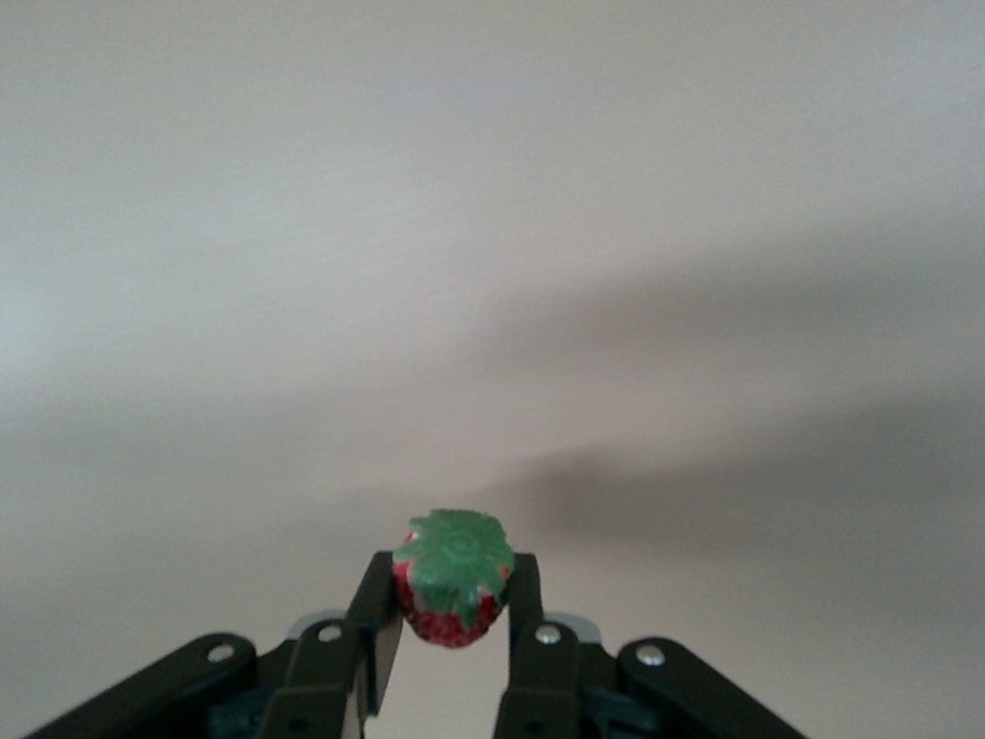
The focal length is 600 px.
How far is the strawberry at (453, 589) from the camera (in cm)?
14.0
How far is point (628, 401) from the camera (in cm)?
21.0
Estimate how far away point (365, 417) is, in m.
0.225
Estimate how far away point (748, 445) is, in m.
0.207
